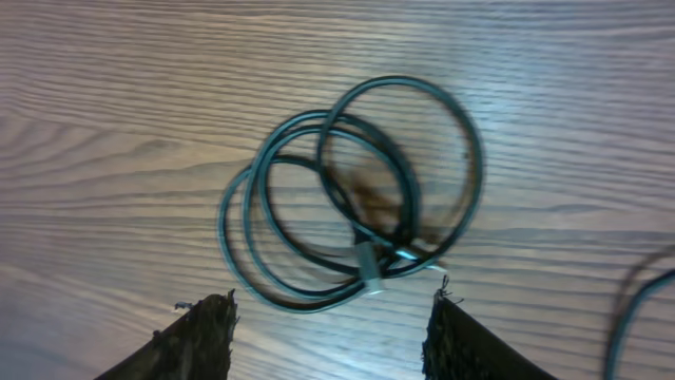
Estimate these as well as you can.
<question>Identify whichever of pixel 29,288 and pixel 537,263 lies farther from the camera.</question>
<answer>My answer is pixel 29,288.</answer>
<question>Pixel 250,278 — depth in millimetres?</question>
<answer>228 mm, roughly.</answer>
<question>Which has more distance from the camera: pixel 99,251 or pixel 561,331?</question>
<answer>I think pixel 99,251.</answer>
<question>Do you think pixel 649,328 or pixel 94,308 is closer to the camera?</question>
<answer>Pixel 649,328, I think.</answer>
